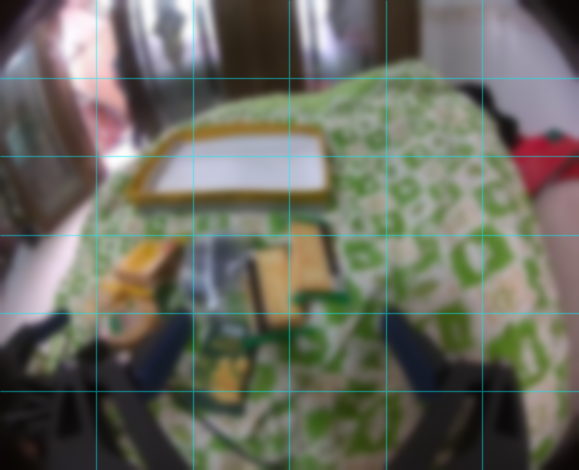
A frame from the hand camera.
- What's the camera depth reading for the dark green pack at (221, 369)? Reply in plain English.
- I'd say 6.3 in.
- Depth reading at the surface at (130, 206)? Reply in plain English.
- Somewhere near 12.2 in.
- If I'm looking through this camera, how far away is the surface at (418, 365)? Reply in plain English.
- Estimated at 2.5 in.
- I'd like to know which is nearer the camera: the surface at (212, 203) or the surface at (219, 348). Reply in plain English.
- The surface at (219, 348) is closest.
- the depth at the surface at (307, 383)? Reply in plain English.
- Roughly 6.2 in.
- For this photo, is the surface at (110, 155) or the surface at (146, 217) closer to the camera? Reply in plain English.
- The surface at (146, 217) is closer.
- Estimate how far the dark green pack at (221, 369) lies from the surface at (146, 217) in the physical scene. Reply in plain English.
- The distance is about 10.2 in.
